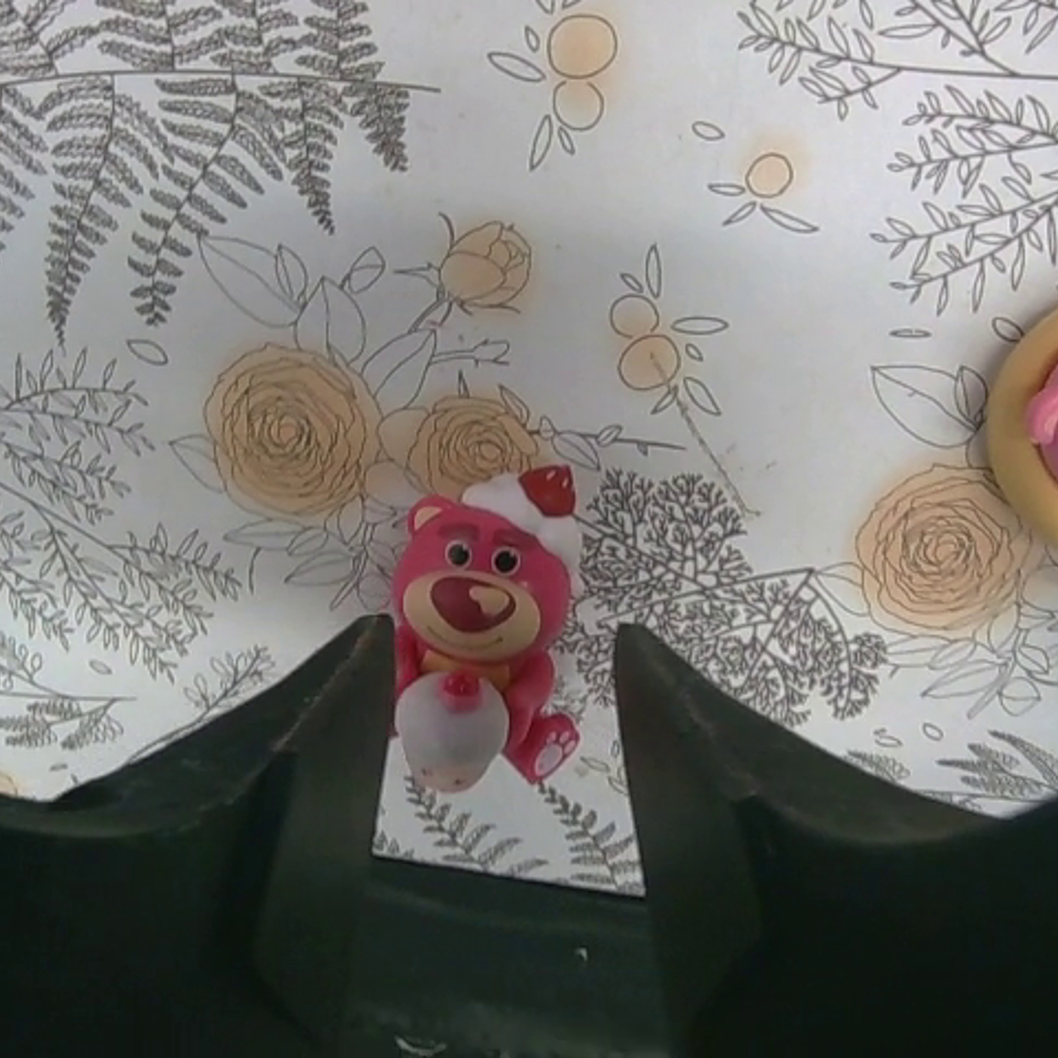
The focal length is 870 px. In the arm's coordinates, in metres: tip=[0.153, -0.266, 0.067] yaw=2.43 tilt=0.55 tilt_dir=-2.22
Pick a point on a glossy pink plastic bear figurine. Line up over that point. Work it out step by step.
Glossy pink plastic bear figurine: at (486, 578)
Going straight down, the gripper lands at: (505, 610)
Error right in the image ≈ -0.003 m
Error up in the image ≈ 0.007 m
Image right, in the arm's axes = (cos(yaw), sin(yaw)) = (cos(2.43), sin(2.43)) = (-0.757, 0.653)
Image up, in the arm's axes = (-sin(yaw), cos(yaw)) = (-0.653, -0.757)
Move = error right * image right + error up * image up = -0.003 * (-0.757, 0.653) + 0.007 * (-0.653, -0.757) = (-0.002, -0.007) m
New position = tip + move = (0.153, -0.266) + (-0.002, -0.007) = (0.151, -0.273) m
Distance to move = sqrt((-0.002)^2 + (-0.007)^2) = 0.007 m
Lined up already (within 0.02 m)? 0.007 < 0.02, so yes
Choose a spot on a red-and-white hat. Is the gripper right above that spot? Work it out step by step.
Red-and-white hat: at (534, 501)
Going straight down, the gripper lands at: (505, 610)
Error right in the image ≈ 0.005 m
Error up in the image ≈ 0.017 m
Image right, in the arm's axes = (cos(yaw), sin(yaw)) = (cos(2.43), sin(2.43)) = (-0.757, 0.653)
Image up, in the arm's axes = (-sin(yaw), cos(yaw)) = (-0.653, -0.757)
Move = error right * image right + error up * image up = 0.005 * (-0.757, 0.653) + 0.017 * (-0.653, -0.757) = (-0.015, -0.010) m
New position = tip + move = (0.153, -0.266) + (-0.015, -0.010) = (0.138, -0.276) m
Distance to move = sqrt((-0.015)^2 + (-0.010)^2) = 0.018 m
Lined up (within 0.02 m)? 0.018 < 0.02, so yes
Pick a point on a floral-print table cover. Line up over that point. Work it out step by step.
Floral-print table cover: at (201, 281)
Going straight down, the gripper lands at: (505, 610)
Error right in the image ≈ -0.066 m
Error up in the image ≈ 0.058 m
Image right, in the arm's axes = (cos(yaw), sin(yaw)) = (cos(2.43), sin(2.43)) = (-0.757, 0.653)
Image up, in the arm's axes = (-sin(yaw), cos(yaw)) = (-0.653, -0.757)
Move = error right * image right + error up * image up = -0.066 * (-0.757, 0.653) + 0.058 * (-0.653, -0.757) = (0.012, -0.087) m
New position = tip + move = (0.153, -0.266) + (0.012, -0.087) = (0.165, -0.353) m
Distance to move = sqrt(0.012^2 + (-0.087)^2) = 0.088 m
Lined up already (within 0.02 m)? 0.088 >= 0.02, so no
